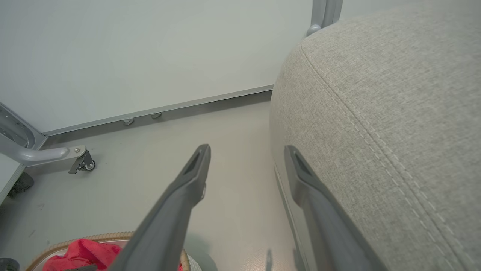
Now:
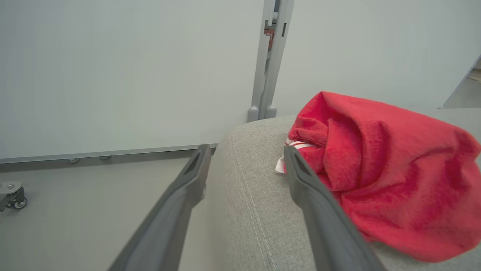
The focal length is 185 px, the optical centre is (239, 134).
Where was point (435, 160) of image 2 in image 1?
out of view
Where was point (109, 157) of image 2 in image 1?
[160, 115]
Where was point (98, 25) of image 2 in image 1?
out of view
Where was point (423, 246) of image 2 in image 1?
out of view
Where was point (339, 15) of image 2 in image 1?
out of view
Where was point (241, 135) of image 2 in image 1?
[319, 41]
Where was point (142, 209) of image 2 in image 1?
hidden
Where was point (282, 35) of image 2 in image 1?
out of view
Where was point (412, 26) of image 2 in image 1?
out of view
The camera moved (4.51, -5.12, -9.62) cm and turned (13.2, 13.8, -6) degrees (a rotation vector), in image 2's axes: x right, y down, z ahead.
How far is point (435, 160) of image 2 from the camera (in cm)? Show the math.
In image 1: out of view, so can't triangulate
Depth ≈ 15.2 cm
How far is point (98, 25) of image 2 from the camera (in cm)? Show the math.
In image 1: out of view, so can't triangulate
Depth ≈ 42.6 cm
